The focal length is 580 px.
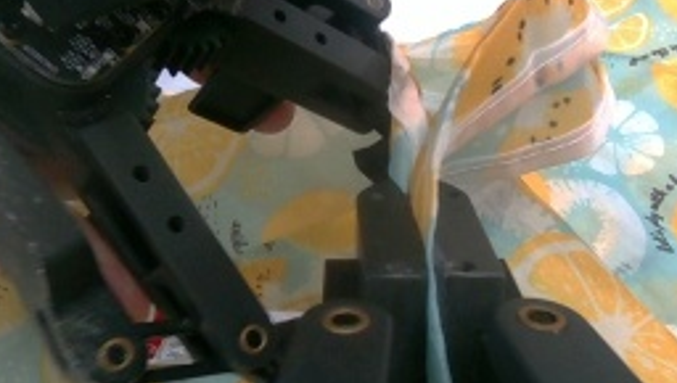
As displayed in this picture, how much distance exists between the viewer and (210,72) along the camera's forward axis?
0.156m

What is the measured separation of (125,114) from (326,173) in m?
0.127

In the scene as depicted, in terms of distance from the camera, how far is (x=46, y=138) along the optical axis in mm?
101

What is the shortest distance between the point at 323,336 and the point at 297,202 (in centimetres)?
16.1

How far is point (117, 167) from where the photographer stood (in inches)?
3.99

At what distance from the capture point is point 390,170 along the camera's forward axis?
0.131 metres

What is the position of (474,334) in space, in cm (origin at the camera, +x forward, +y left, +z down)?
(7.8, -1.9, 1.9)

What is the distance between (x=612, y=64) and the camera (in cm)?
27.2

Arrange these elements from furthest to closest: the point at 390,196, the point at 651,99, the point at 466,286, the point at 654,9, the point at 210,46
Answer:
the point at 654,9, the point at 651,99, the point at 210,46, the point at 390,196, the point at 466,286

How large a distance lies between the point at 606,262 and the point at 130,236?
176 millimetres

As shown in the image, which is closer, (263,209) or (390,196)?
(390,196)

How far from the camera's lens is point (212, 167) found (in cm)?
22.9

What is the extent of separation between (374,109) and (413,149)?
0.068 ft

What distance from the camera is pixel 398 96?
0.124m

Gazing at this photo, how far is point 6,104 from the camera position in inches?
3.73

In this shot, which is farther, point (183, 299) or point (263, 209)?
point (263, 209)

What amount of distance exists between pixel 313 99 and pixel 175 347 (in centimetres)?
6.4

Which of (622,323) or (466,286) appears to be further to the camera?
(622,323)

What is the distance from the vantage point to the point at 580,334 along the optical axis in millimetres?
68

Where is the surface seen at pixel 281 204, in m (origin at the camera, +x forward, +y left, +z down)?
(0.228, 0.022, 0.005)

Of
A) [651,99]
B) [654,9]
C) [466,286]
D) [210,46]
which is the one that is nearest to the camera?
[466,286]

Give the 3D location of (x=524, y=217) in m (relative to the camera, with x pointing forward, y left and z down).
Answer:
(0.199, -0.065, 0.009)
